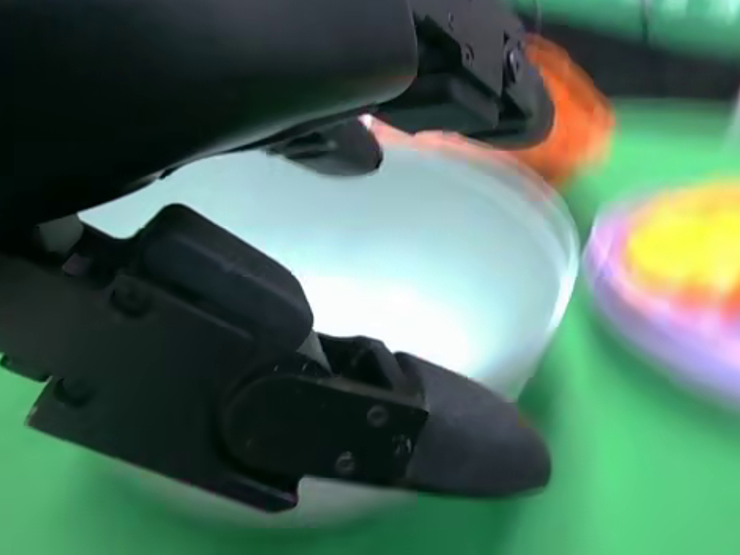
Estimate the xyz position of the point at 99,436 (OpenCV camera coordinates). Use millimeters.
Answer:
(-31, 18, 76)

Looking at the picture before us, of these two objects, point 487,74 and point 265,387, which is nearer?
point 265,387

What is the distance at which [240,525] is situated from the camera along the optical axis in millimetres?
236

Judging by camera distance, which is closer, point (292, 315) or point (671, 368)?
point (292, 315)

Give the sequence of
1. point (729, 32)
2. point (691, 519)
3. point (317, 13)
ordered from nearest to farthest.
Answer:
point (317, 13), point (691, 519), point (729, 32)

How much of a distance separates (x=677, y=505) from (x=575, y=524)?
0.050 metres

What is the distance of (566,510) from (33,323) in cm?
23.4

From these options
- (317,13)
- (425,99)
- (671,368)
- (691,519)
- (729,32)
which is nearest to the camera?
(317,13)

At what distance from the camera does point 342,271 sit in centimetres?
29.9

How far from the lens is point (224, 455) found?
8.3cm

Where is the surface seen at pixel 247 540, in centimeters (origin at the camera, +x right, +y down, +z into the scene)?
(-4.4, 9.5, 23.2)

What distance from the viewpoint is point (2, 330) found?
69mm

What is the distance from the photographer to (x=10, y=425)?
0.888 ft

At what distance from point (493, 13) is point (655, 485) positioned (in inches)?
8.98

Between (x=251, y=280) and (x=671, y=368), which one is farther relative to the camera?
(x=671, y=368)

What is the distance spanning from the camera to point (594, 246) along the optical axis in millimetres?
402

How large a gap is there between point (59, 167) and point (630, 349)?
1.095 feet

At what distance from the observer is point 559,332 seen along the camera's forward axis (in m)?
0.346

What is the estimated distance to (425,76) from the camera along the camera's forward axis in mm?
113

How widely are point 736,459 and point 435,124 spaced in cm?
25.0

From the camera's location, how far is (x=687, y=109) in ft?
3.364

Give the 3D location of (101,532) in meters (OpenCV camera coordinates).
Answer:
(-0.096, 0.091, 0.233)

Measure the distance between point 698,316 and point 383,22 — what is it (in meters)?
0.339
